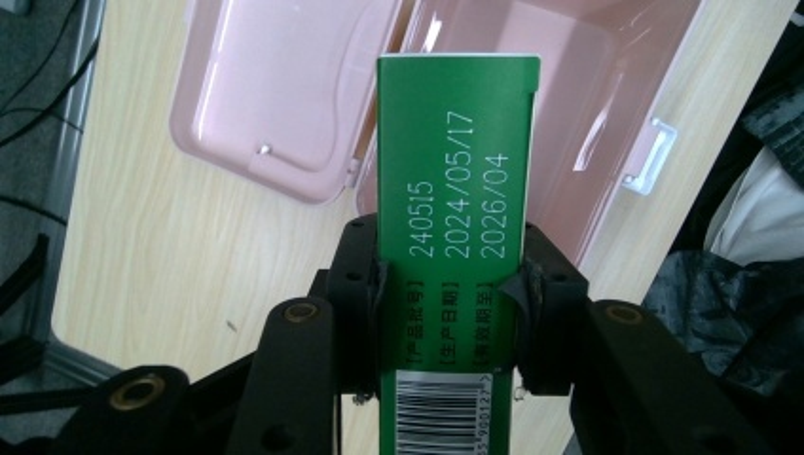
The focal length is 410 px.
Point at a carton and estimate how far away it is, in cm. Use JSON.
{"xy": [456, 218], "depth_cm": 8.1}
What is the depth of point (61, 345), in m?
1.27
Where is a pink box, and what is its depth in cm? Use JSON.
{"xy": [607, 105], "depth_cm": 36.0}
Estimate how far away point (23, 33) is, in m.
1.10
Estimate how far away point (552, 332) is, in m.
0.08
